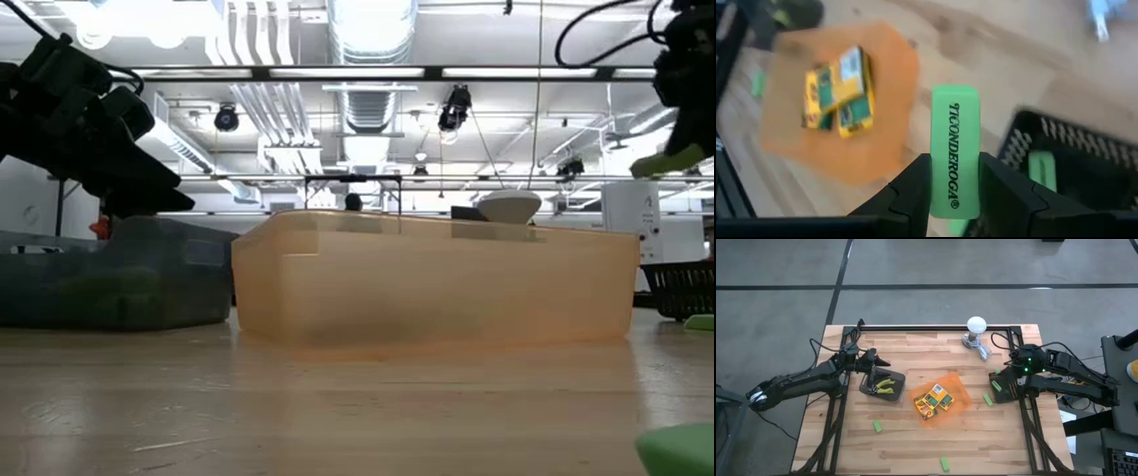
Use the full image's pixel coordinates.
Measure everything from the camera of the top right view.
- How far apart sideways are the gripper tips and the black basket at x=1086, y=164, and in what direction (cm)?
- My estimate is 12.0 cm to the right.
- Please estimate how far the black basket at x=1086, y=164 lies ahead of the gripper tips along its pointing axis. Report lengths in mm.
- Close to 88 mm.
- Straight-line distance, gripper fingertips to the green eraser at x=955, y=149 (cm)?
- 1.1 cm from the fingertips.
